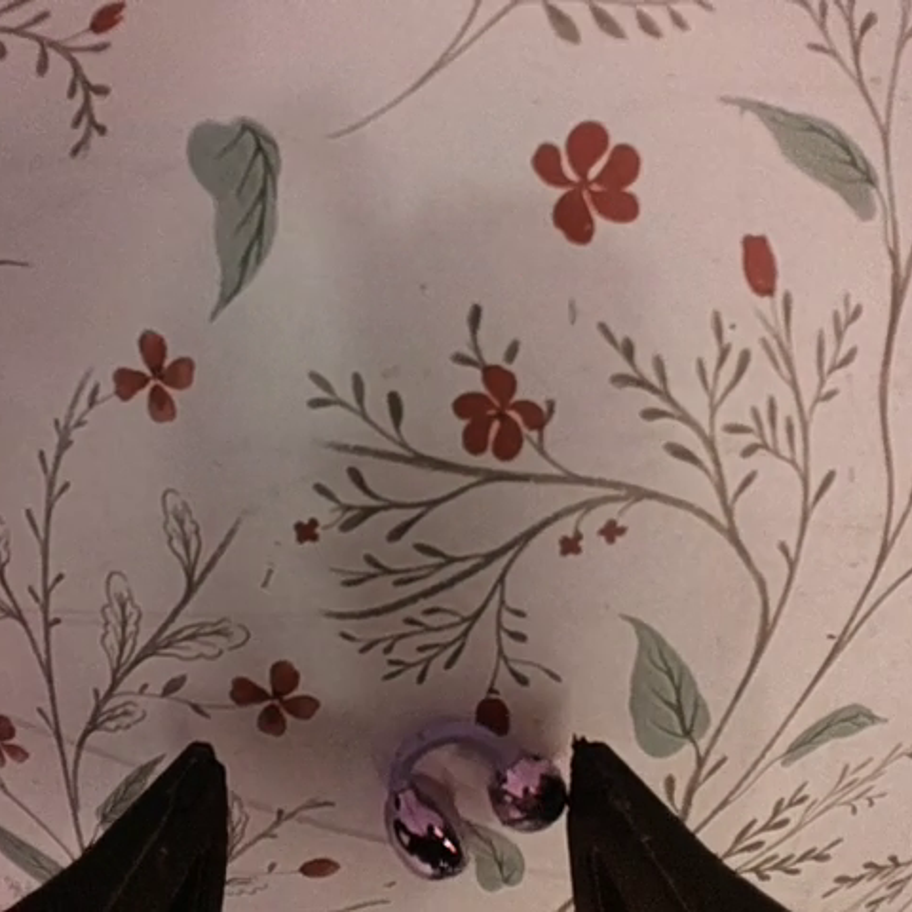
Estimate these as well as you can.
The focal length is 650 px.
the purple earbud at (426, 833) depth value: 4 inches.
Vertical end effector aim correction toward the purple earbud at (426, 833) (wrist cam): Down.
